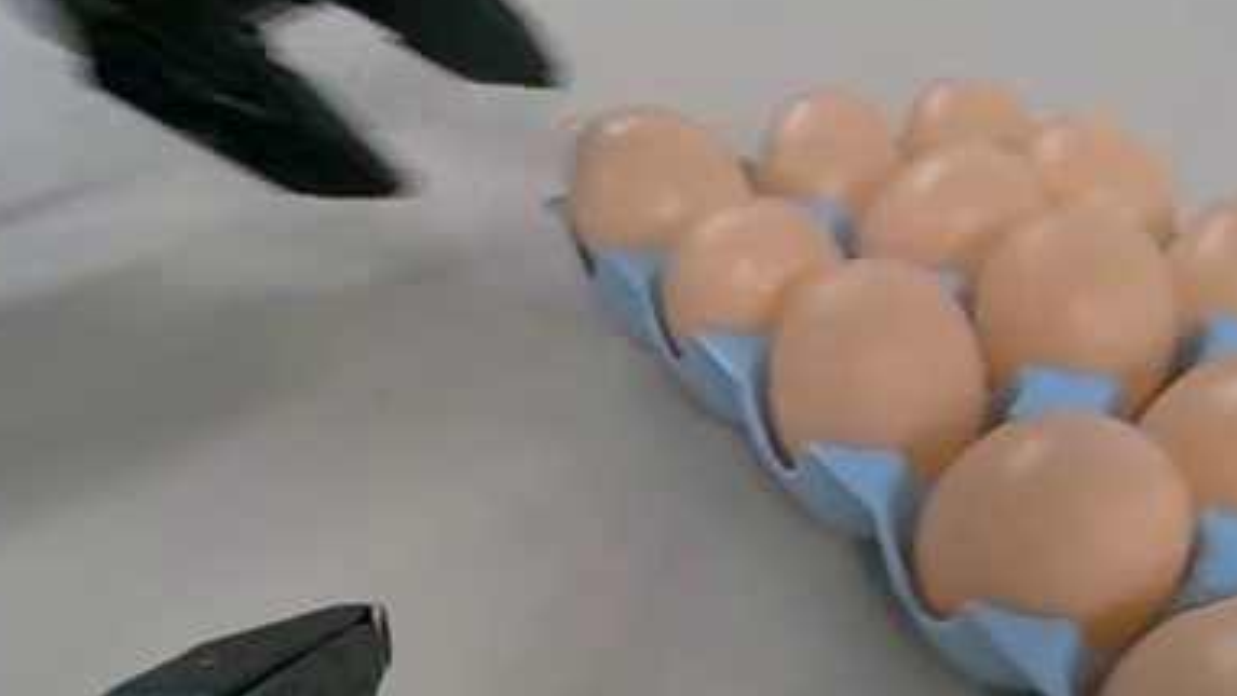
<question>To pick up the egg at <1060, 519>, how wide is it across? Report lengths in inches. Return JSON.</question>
<answer>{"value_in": 1.7}</answer>
